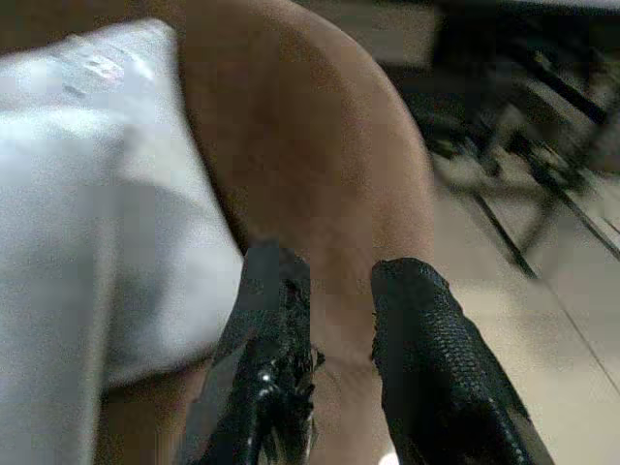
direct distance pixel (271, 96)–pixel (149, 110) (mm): 136
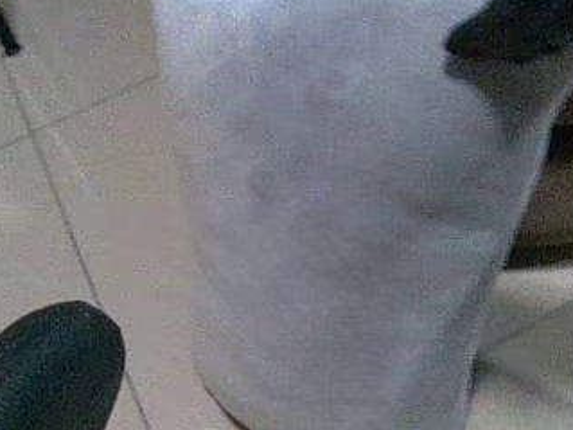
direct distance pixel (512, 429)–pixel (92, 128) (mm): 599
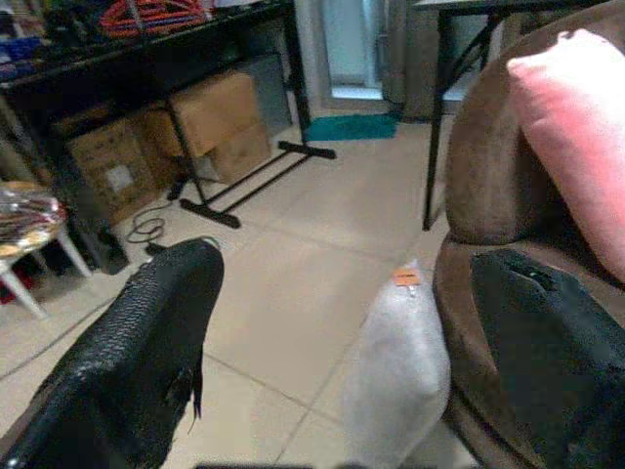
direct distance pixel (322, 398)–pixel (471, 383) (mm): 391
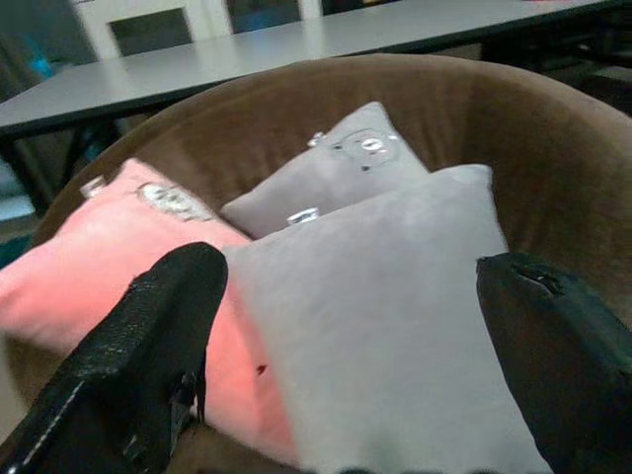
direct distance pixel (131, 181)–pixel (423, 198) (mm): 332
